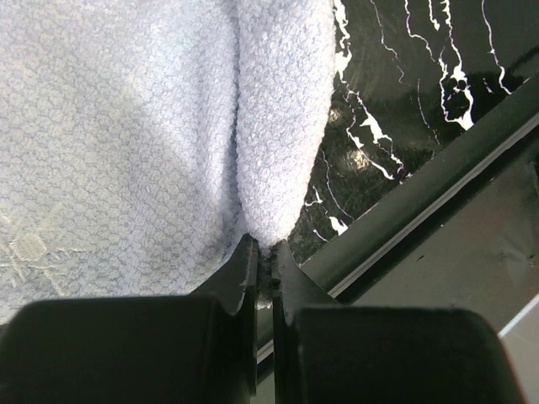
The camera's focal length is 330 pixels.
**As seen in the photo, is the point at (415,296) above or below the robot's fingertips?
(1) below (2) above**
1

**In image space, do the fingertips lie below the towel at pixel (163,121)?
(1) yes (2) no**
1

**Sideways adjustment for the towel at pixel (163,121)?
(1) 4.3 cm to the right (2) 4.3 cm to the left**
2

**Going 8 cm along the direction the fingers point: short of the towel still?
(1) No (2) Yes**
1

